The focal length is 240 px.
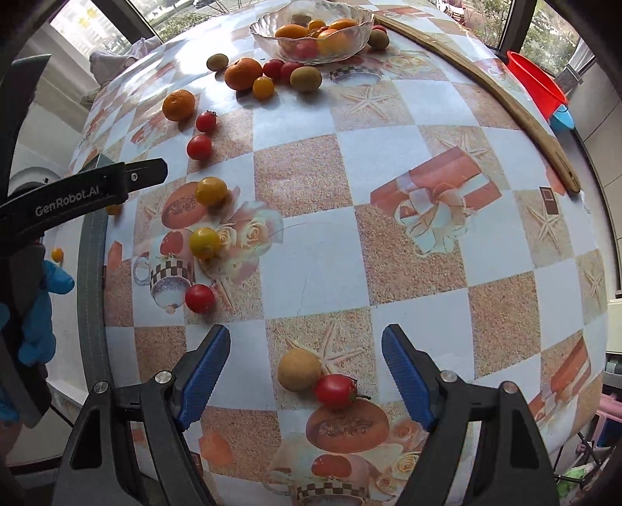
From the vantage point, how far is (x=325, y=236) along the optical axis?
0.148 m

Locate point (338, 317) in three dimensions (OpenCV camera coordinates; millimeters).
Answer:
(20, 31, 139)

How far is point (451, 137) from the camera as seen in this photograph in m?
0.142

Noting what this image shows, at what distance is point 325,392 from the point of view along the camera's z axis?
0.116 metres

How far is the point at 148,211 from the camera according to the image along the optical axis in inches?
7.27

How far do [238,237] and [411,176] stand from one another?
12.7 centimetres

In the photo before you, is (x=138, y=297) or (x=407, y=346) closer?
(x=407, y=346)

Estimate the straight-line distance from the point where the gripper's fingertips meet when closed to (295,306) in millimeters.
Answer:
21

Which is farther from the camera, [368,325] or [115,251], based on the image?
[115,251]

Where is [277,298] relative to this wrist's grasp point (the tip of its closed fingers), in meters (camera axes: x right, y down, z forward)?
(-0.018, -0.016, 0.019)

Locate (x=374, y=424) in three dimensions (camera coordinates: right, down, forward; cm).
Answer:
(4.4, 9.9, 12.1)

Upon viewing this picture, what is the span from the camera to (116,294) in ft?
0.589

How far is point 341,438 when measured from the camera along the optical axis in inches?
4.83

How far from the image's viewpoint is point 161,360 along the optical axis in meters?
0.158

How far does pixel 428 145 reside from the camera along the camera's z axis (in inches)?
5.70

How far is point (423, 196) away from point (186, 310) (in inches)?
7.30

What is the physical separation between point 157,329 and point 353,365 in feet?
0.500

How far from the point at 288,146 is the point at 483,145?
161 mm

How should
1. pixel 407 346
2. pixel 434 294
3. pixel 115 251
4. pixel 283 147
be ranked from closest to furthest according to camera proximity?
pixel 407 346 → pixel 434 294 → pixel 283 147 → pixel 115 251

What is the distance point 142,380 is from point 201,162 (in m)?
0.201

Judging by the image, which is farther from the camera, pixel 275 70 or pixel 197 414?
pixel 275 70

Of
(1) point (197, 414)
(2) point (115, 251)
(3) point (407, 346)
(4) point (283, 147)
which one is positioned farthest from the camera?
(2) point (115, 251)

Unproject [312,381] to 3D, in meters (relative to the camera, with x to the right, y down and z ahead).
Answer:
(0.004, 0.064, 0.121)

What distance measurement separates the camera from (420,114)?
150mm

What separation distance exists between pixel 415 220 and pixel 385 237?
0.024 m

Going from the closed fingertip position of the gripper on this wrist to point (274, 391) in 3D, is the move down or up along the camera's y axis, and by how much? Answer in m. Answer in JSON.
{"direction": "down", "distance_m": 0.044}

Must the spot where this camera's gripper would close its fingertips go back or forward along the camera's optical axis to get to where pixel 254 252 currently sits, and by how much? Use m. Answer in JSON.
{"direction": "forward", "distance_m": 0.027}
